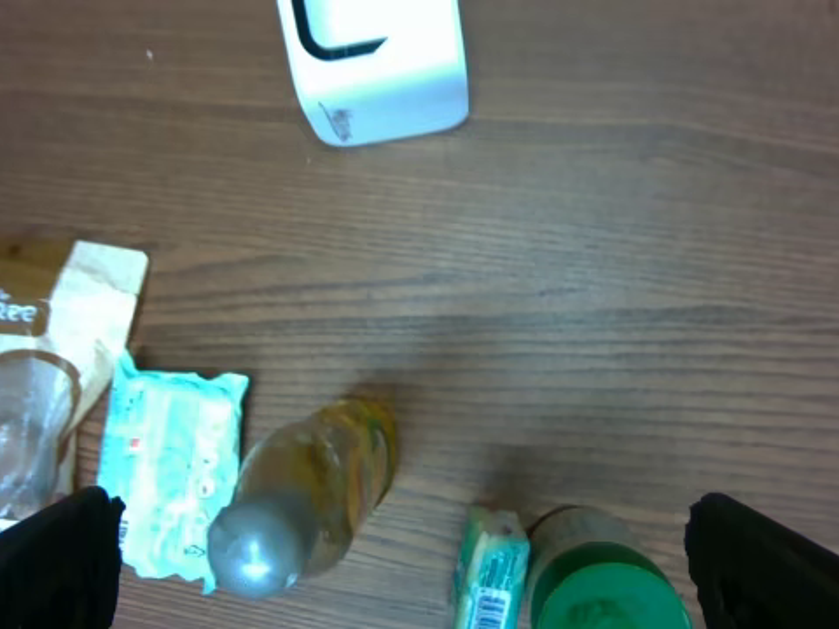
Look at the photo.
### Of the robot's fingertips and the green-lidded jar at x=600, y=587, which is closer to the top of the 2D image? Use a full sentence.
The robot's fingertips are nearer the top of the 2D image than the green-lidded jar at x=600, y=587.

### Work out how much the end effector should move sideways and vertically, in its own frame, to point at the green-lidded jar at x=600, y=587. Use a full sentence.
Move the gripper 76 mm to the right and 134 mm down.

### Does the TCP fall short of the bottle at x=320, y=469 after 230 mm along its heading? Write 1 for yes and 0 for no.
0

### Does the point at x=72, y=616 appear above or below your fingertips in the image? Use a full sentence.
The point at x=72, y=616 appears below the fingertips in the image.

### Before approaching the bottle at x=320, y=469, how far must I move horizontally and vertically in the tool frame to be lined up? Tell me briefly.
Shift 36 mm to the left and 68 mm down.

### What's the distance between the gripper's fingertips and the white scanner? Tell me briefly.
About 249 mm straight-line.

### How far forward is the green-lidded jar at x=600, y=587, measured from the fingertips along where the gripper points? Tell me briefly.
Roughly 97 mm ahead of the tips.

